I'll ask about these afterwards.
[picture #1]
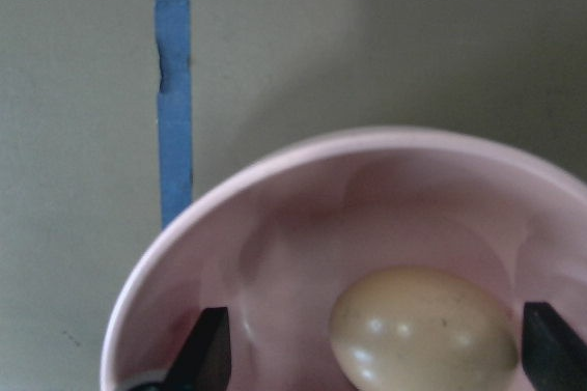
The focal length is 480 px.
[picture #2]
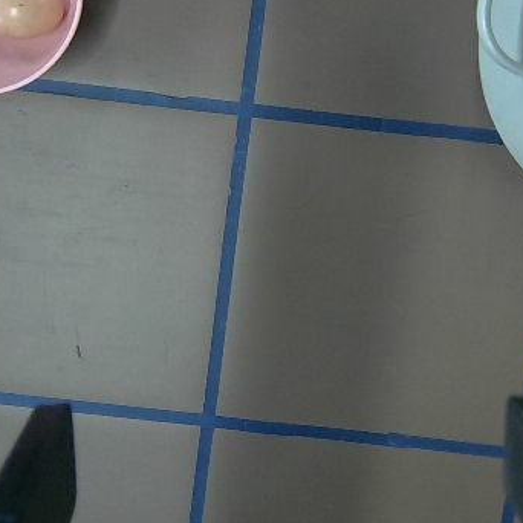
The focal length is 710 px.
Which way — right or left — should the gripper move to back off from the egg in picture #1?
left
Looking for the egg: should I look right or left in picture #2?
left
